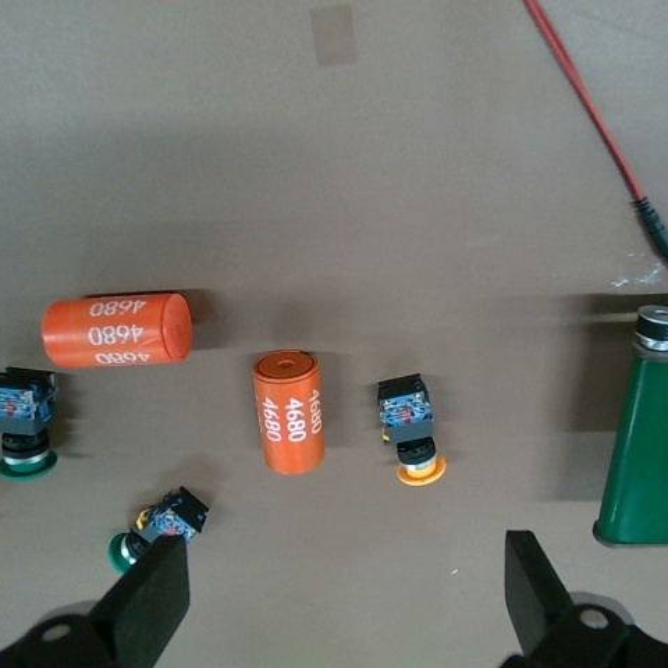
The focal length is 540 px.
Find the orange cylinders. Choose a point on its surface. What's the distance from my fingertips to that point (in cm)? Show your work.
Where the fingertips would meet: at (350, 544), depth ~ 16.4 cm
Orange cylinders: at (288, 412), depth ~ 36.6 cm
Forward = object depth - fingertip depth = 36.6 - 16.4 = 20.2 cm
Right of the fingertips ~ -5.5 cm
Down from the fingertips ~ -1.3 cm
Distance = sqrt(forward**2 + right**2 + down**2) = sqrt(20.2**2 + (-5.5)**2 + (-1.3)**2) = 21.0 cm
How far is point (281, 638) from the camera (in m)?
0.528
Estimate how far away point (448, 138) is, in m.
0.333
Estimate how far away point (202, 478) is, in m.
0.442
